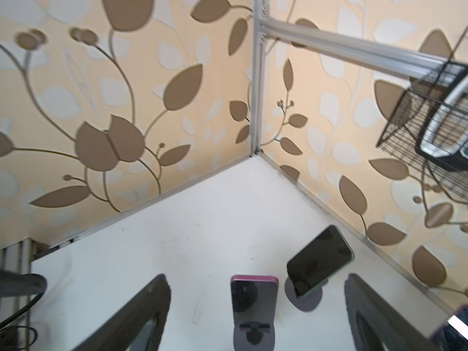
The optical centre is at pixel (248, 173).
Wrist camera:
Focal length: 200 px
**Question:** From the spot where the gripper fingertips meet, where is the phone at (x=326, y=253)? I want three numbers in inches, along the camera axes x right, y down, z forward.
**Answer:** (5.2, 3.9, 11.4)

